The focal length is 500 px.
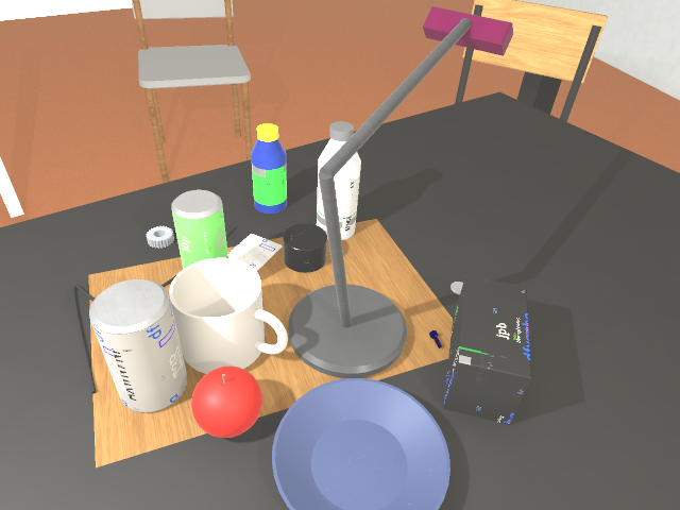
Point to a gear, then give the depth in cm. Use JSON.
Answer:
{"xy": [159, 237], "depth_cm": 68.2}

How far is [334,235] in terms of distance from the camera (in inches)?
17.34

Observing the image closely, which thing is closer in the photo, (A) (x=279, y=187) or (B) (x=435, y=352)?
(B) (x=435, y=352)

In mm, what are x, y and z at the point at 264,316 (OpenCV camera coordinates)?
(-75, 60, 497)

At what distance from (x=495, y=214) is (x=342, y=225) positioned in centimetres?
25.9

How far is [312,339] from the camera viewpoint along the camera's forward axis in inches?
21.66

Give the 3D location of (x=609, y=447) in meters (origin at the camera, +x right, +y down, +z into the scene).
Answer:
(0.262, 0.188, 0.489)

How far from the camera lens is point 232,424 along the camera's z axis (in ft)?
1.453

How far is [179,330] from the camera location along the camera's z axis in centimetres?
51.1

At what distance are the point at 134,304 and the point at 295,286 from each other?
239 mm

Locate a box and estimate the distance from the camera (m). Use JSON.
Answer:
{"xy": [489, 351], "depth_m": 0.475}

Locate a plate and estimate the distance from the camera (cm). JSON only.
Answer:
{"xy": [360, 449], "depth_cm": 46.9}

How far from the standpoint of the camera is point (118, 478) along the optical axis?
1.443 ft

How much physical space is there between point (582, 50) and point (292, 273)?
146.9 cm

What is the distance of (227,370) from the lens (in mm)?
465

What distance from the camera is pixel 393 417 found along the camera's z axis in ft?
1.609

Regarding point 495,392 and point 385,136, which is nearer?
point 495,392

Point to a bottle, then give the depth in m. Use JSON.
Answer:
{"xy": [269, 171], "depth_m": 0.713}

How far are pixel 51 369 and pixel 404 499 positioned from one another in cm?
37.9

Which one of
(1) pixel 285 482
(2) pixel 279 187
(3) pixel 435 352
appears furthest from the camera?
(2) pixel 279 187

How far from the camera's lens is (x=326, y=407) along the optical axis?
0.492 metres
